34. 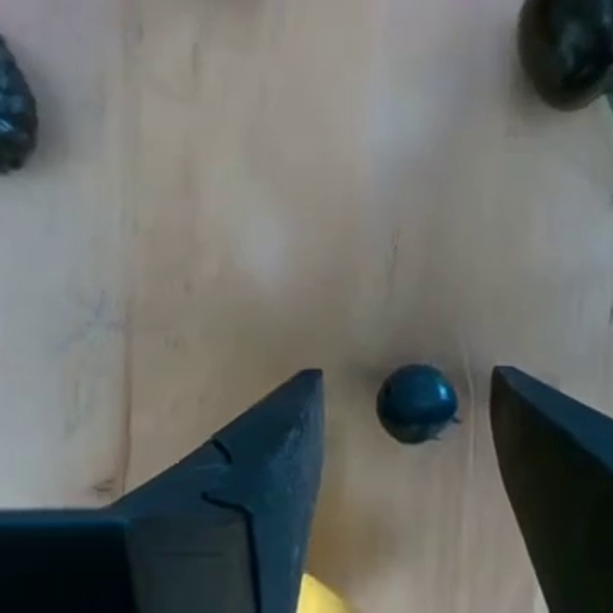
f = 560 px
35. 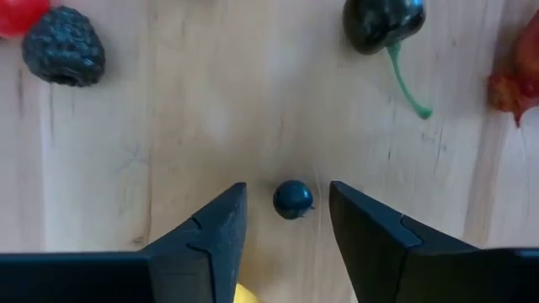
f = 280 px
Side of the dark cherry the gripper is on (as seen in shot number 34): left
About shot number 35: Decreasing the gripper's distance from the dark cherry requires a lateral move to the right.
